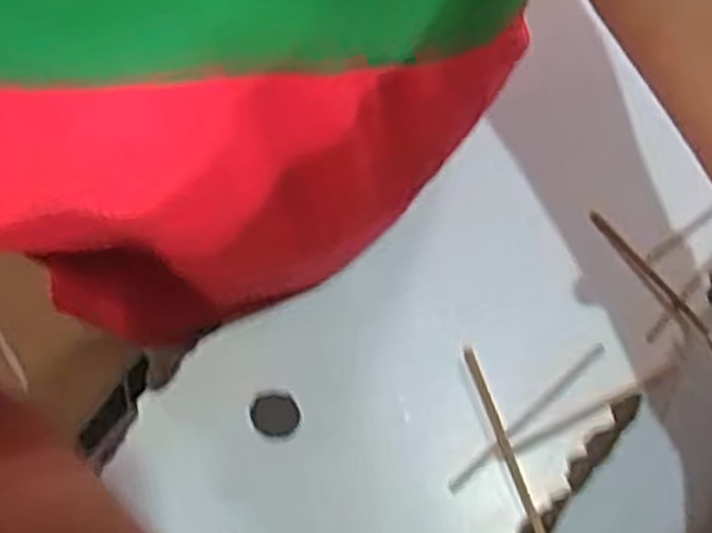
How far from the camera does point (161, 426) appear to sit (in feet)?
1.447

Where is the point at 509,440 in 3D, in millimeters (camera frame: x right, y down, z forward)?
(78, 88, 439)

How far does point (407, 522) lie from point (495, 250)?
147 millimetres

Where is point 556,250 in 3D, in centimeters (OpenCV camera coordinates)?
(10.6, -0.9, 46.3)

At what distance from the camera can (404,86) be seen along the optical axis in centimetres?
33.2

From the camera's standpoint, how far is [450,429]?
443mm

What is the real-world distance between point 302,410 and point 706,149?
0.749 feet

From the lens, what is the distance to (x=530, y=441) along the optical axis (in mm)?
438

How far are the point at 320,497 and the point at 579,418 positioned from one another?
0.137 meters

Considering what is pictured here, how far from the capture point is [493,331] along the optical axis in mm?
452

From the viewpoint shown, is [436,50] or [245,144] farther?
[436,50]

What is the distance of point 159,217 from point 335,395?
196 millimetres

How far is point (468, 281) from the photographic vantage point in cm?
45.8

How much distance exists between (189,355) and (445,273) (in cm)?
13.9

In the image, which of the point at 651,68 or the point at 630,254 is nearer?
the point at 651,68

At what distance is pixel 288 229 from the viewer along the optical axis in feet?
1.080

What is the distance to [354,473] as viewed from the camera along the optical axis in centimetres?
43.8

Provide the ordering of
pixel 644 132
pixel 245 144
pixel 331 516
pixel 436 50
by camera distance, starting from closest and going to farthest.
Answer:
pixel 245 144, pixel 436 50, pixel 331 516, pixel 644 132

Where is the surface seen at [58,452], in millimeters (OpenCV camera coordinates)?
(-117, 73, 346)

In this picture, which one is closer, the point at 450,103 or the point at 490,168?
the point at 450,103

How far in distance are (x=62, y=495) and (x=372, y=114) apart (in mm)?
185

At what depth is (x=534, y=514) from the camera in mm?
429

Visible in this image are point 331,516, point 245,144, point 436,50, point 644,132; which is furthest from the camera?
point 644,132
